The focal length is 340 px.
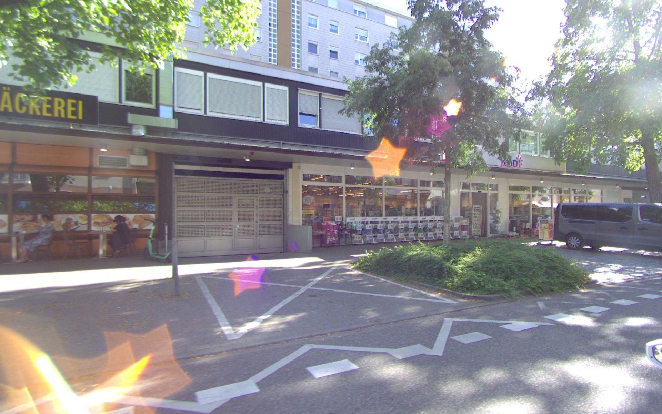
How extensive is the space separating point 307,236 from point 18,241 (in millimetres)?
8349

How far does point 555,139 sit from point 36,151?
69.4 ft

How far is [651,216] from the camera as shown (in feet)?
43.3

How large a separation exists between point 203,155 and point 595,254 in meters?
14.5

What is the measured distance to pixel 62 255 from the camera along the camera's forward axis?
991 centimetres

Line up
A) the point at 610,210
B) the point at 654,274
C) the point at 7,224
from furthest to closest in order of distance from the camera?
the point at 610,210, the point at 7,224, the point at 654,274

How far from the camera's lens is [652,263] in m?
10.1

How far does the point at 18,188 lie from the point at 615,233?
22.0 m

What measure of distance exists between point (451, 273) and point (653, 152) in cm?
1650

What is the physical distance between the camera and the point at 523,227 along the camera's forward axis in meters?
20.7

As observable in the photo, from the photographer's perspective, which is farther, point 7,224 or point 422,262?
point 7,224

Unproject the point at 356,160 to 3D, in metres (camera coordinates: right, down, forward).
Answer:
(0.98, -1.99, 14.56)

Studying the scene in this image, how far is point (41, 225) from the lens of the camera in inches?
383

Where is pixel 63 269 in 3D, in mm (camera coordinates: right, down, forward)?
(-6742, 1427, 8465)

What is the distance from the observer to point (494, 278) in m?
6.70

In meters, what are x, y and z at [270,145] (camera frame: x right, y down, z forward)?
(-2.58, -2.53, 13.98)

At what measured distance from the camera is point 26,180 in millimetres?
12061

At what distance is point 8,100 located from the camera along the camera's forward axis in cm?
863

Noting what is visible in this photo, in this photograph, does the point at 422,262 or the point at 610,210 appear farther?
the point at 610,210

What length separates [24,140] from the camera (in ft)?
33.4

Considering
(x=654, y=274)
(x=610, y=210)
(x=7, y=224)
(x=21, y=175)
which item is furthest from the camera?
(x=610, y=210)

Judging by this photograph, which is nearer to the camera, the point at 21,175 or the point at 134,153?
the point at 134,153

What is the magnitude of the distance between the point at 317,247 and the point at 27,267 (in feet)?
28.6
